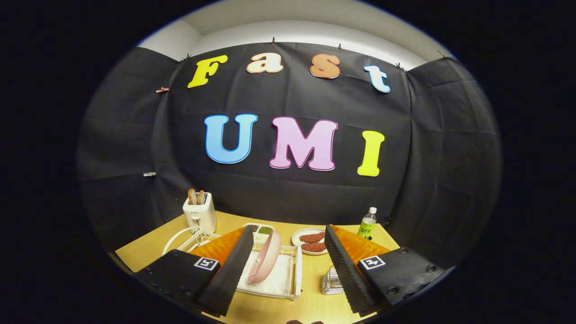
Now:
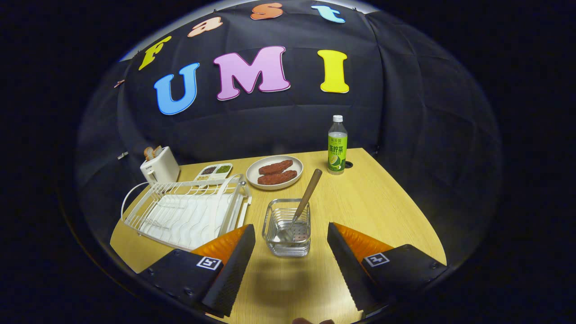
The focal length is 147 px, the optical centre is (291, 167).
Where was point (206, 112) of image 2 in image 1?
[255, 173]
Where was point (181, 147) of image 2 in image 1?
[221, 196]
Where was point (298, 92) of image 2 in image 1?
[338, 172]
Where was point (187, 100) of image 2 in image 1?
[239, 154]
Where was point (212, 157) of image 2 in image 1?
[249, 212]
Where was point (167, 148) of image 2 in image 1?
[210, 195]
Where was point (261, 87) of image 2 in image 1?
[310, 164]
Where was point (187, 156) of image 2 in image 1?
[222, 203]
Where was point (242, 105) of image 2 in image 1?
[290, 176]
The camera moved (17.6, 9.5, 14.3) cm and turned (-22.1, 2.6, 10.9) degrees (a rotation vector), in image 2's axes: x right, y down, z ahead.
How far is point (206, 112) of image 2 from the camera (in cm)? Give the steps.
Same point in image 1: (255, 173)
Lens distortion: too large to triangulate
Depth ≈ 60.5 cm
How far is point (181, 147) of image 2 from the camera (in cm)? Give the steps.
Same point in image 1: (221, 196)
Lens distortion: too large to triangulate
Depth ≈ 68.1 cm
